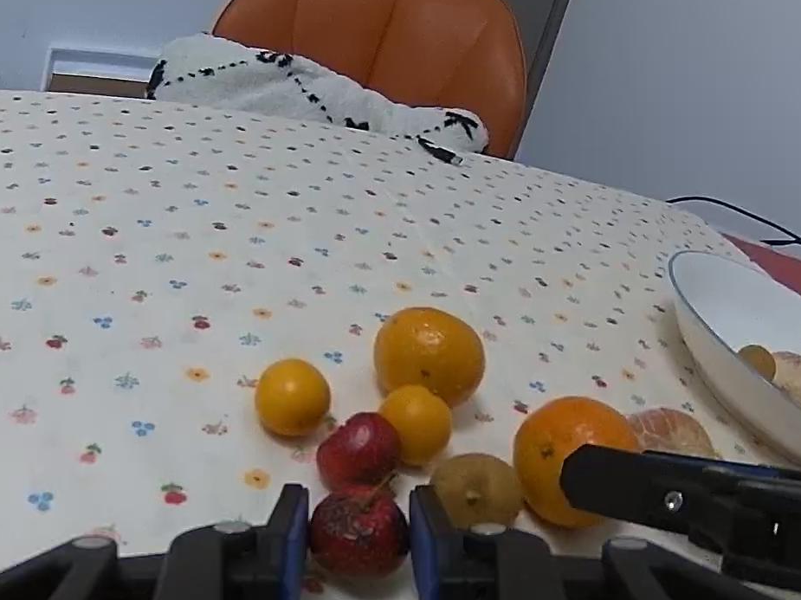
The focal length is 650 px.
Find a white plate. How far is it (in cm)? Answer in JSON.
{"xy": [733, 306], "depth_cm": 37.0}
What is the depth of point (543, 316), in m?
0.319
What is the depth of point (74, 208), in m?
0.287
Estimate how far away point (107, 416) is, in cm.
18.6
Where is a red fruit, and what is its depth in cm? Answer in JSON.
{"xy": [362, 448], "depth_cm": 17.7}
